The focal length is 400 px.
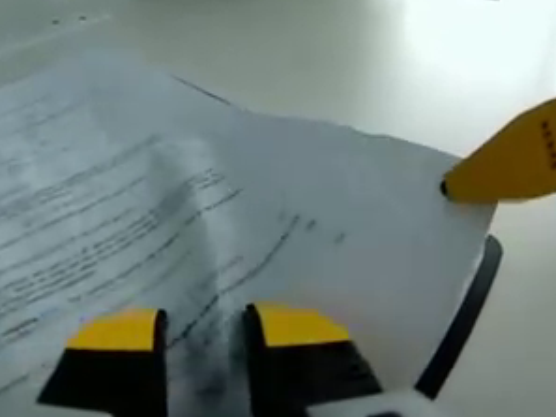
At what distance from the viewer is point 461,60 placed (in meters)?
0.33

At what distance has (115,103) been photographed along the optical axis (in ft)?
0.73

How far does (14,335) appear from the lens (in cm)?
10.7

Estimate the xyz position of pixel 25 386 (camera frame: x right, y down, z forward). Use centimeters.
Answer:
(-7.3, 6.1, 9.6)

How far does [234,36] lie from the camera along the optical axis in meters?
0.34

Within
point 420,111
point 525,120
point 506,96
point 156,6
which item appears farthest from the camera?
point 156,6

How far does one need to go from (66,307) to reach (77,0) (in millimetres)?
498

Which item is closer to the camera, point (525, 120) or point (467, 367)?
point (525, 120)

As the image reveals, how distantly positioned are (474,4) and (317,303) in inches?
24.08

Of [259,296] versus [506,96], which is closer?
[259,296]

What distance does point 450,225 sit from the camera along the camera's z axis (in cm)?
12.9

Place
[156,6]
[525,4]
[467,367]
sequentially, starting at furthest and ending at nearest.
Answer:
[525,4], [156,6], [467,367]

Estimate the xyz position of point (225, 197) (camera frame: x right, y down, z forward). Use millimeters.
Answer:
(-22, -5, 169)

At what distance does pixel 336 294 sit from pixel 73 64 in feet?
0.92

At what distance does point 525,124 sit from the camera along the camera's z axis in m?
0.10

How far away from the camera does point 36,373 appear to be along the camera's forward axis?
0.10 meters

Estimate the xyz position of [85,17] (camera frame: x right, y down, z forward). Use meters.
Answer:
(-0.221, -0.218, 0.377)

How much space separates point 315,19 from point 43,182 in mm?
333

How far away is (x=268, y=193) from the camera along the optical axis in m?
0.17

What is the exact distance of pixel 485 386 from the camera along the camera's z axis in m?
0.12

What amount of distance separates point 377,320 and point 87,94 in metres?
0.22

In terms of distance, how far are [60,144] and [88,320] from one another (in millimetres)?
113

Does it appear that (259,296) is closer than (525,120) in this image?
No
